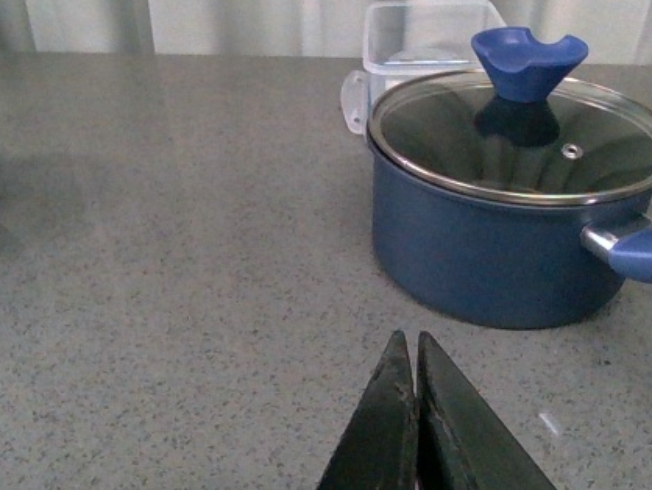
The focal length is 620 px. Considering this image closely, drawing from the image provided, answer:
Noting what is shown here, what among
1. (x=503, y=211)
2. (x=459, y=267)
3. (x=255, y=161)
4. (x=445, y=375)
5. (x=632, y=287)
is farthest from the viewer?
(x=255, y=161)

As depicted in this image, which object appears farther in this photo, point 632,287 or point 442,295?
point 632,287

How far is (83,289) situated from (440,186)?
0.22 m

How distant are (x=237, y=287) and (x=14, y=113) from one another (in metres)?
0.37

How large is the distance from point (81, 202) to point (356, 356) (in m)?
0.25

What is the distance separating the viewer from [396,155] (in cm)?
31.7

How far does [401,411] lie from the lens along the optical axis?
0.264 feet

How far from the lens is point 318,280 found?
38.0 centimetres

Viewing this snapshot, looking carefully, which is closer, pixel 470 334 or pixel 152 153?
pixel 470 334

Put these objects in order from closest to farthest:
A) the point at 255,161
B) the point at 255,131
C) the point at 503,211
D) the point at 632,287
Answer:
the point at 503,211 → the point at 632,287 → the point at 255,161 → the point at 255,131

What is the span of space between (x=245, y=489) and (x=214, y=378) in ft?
0.21

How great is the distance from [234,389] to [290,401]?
2.9cm

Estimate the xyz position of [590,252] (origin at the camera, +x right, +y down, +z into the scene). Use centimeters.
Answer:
(13.0, 0.3, 30.3)

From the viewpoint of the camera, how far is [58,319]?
35.6 cm

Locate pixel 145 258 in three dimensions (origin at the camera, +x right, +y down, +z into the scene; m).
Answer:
(-0.115, 0.008, 0.402)

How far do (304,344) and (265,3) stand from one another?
492 mm

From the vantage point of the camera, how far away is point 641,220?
0.29 metres

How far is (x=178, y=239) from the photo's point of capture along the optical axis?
418mm

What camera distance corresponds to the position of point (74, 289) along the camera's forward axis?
0.38m

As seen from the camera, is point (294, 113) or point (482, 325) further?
point (294, 113)

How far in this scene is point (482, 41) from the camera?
328 mm

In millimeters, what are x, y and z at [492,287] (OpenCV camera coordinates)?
(86, 22, 320)

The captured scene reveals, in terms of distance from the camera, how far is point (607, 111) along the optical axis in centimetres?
35.0
